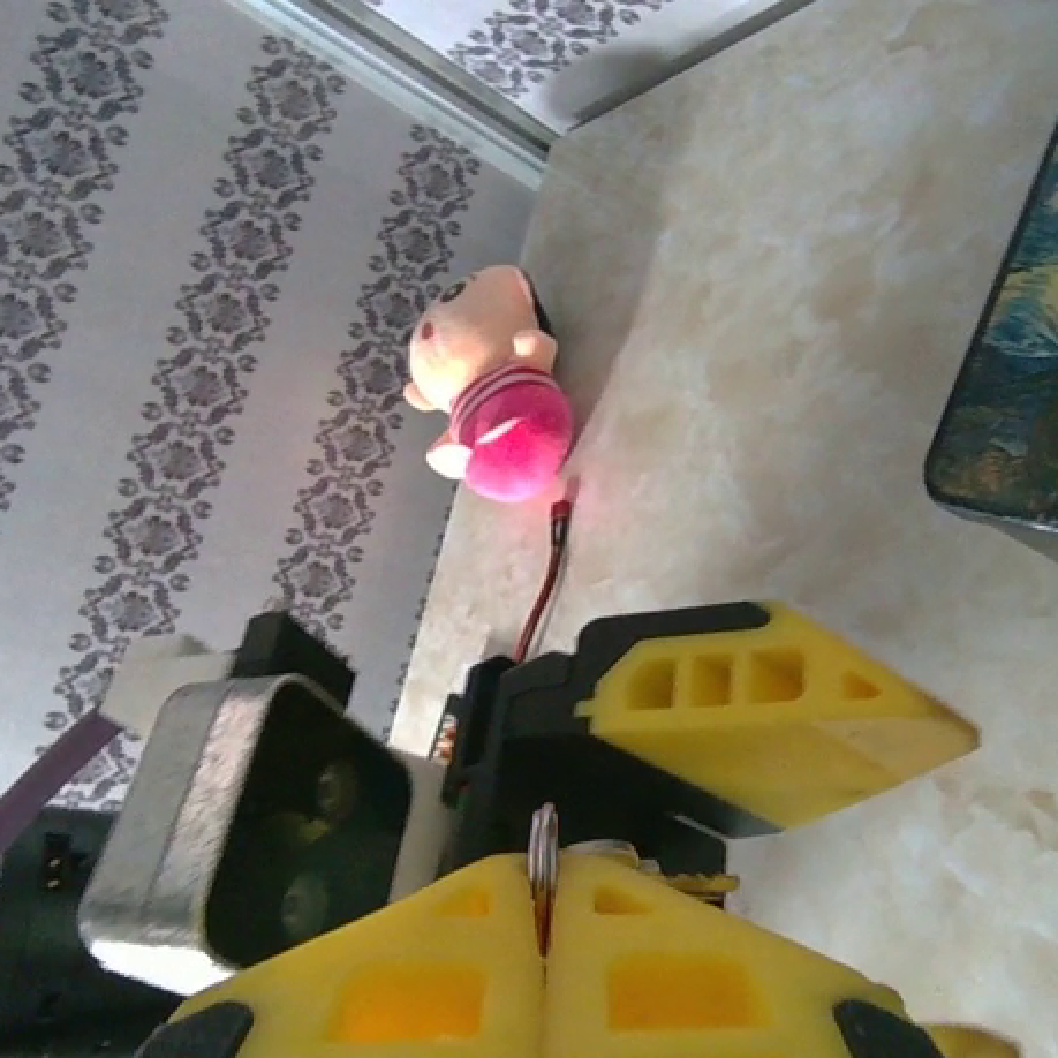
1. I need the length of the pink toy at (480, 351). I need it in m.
0.162 m
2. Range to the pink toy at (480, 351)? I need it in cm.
62.0 cm
